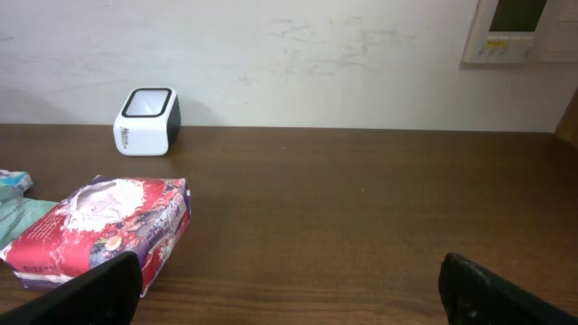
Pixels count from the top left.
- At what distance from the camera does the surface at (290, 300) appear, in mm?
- 273 mm
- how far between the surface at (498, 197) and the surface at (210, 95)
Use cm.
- 53.4 cm
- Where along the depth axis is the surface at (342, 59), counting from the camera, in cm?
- 56.9 cm
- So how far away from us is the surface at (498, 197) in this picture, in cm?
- 42.4 cm
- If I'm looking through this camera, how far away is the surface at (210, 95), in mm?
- 606 mm
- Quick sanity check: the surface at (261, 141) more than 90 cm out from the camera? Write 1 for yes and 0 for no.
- 0
